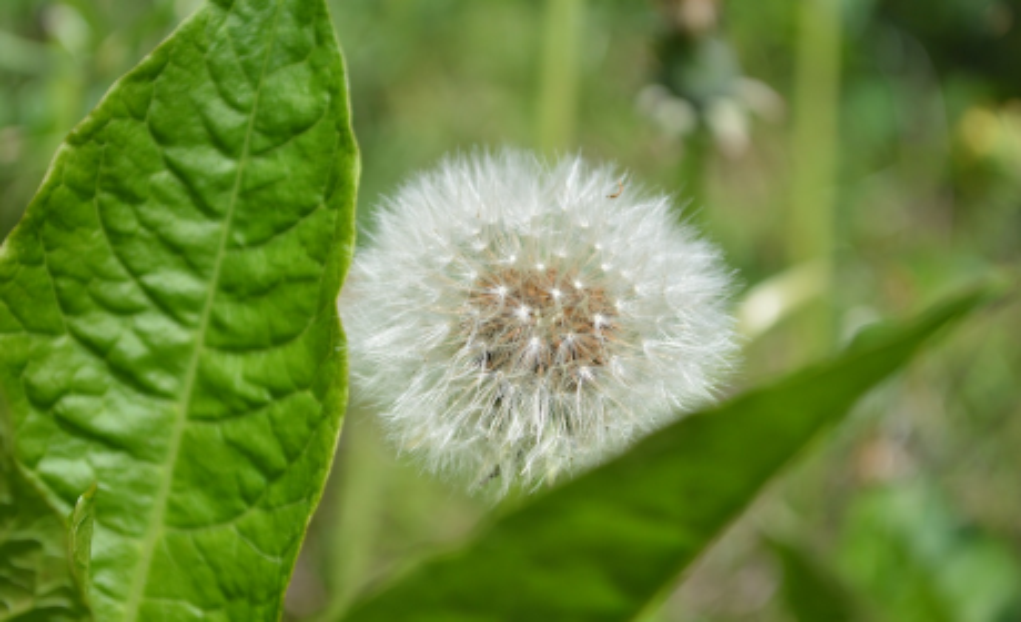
Prompt: How much is the width of the white dandelion seed? Answer in a sentence.
Response: The real width of the white dandelion seed is roughly 41 millimeters.

Prompt: How far from the camera would you say the white dandelion seed is? Answer in a sentence.
Response: From the lens, the white dandelion seed is about 177 millimeters away.

Prompt: real length of the dandelion seed head center? Answer in a sentence.
Response: A ruler laid along the dandelion seed head center would read about 16 millimeters.

